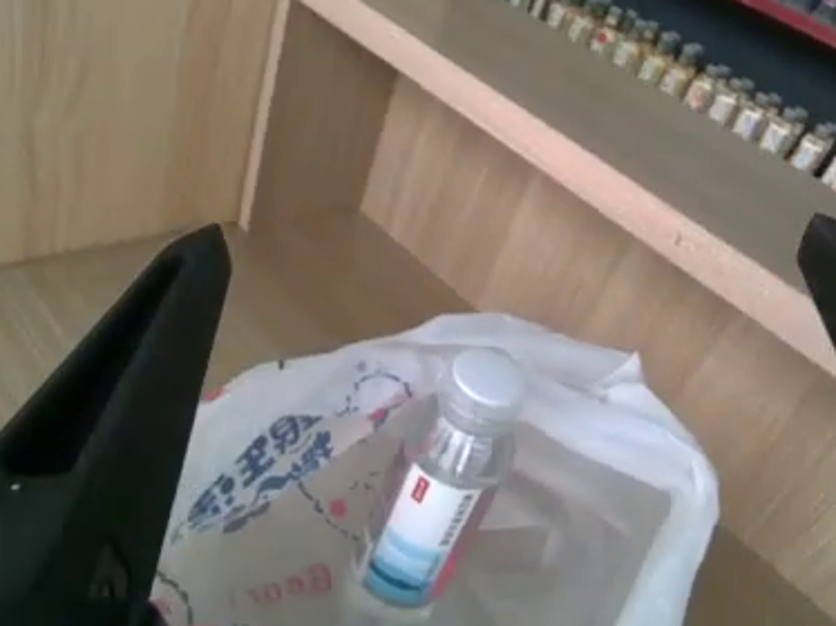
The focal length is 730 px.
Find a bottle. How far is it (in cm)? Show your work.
Pixel: (441, 481)
Opposite edges: (407, 469), (489, 505)
Size in pixels = sqrt((489 - 407)**2 + (505 - 469)**2) = 90 px
Actual size ~ 4.2 cm
Depth = focal length * actual size / size in pixels = 730 * 4.2 / 90 = 34.1 cm
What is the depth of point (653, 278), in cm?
53.2
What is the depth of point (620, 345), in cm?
56.7
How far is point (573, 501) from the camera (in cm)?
42.5
